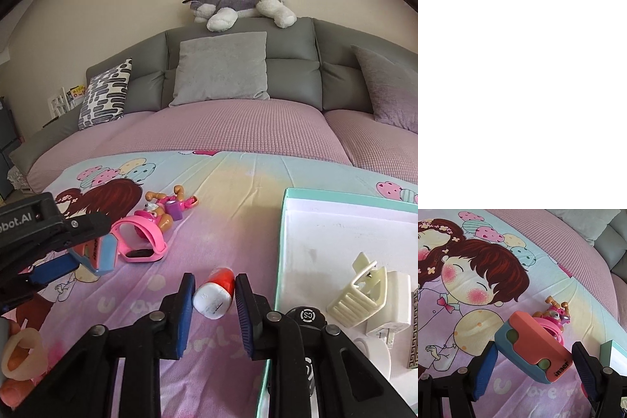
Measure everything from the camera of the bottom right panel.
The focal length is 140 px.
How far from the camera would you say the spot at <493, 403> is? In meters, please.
About 0.13 metres from the camera.
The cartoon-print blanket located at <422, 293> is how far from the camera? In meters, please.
Approximately 0.14 metres.
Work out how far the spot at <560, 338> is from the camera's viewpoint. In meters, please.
It's about 0.16 metres away.
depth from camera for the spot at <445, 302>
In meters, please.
0.15 metres or so.
